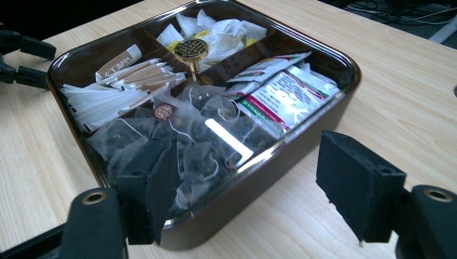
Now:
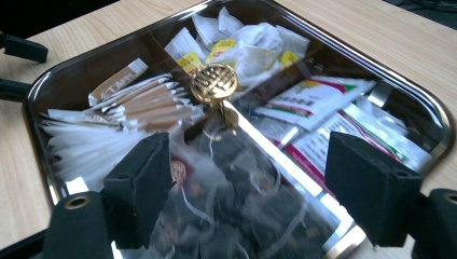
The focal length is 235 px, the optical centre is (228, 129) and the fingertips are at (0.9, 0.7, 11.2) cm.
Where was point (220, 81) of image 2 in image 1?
[195, 48]
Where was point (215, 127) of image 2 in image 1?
[193, 85]
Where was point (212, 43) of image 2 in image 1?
[193, 35]
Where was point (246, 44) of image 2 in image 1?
[217, 32]
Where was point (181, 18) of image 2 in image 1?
[167, 17]
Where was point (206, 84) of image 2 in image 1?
[185, 51]
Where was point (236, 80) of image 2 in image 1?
[207, 47]
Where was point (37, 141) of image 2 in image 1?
[62, 101]
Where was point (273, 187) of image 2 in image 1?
[234, 117]
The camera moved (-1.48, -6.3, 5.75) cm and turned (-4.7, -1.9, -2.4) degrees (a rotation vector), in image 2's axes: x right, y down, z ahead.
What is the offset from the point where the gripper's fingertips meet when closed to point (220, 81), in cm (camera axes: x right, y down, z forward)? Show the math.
In image 1: (195, 48)
Lens distortion: small
With the camera's turn undone = (195, 48) rotated by (4.7, 1.9, 2.4) degrees = (206, 25)
Disparity in y = 25 - 81 = -56 px
Pixels from centre = 25 - 129 = -104 px
Depth = (focal length * move down - pixels from centre * move ahead) / disparity = (235 * (-6.3) - (-104) * 5.75) / (-56) = (-1480.5 - (-598)) / (-56) = -882.5 / (-56) = 15.8 cm
Right of the camera = (x - centre x) * depth / focal length = (220 - 228) * 15.8 / 235 = -0.5 cm
Down from the camera = (y - centre y) * depth / focal length = (81 - 129) * 15.8 / 235 = -3.2 cm
Offset = (right, down, depth) - fingertips = (-0.5, -3.2, 15.8) - (0.9, 0.7, 11.2) = (-1.4, -3.9, 4.6) cm
Would the fingertips close on that exact spot? no
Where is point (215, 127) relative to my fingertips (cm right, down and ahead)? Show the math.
In image 1: (193, 85)
Lens distortion: small
With the camera's turn undone = (193, 85) rotated by (4.7, 1.9, 2.4) degrees = (203, 64)
Disparity in y = 64 - 127 = -63 px
Pixels from centre = 64 - 129 = -65 px
Depth = (focal length * move down - pixels from centre * move ahead) / disparity = (235 * (-6.3) - (-65) * 5.75) / (-63) = (-1480.5 - (-373.75)) / (-63) = -1106.75 / (-63) = 17.6 cm
Right of the camera = (x - centre x) * depth / focal length = (215 - 228) * 17.6 / 235 = -1.0 cm
Down from the camera = (y - centre y) * depth / focal length = (127 - 129) * 17.6 / 235 = -0.1 cm
Offset = (right, down, depth) - fingertips = (-1.0, -0.1, 17.6) - (0.9, 0.7, 11.2) = (-1.9, -0.8, 6.4) cm
Would the fingertips close on that exact spot? no
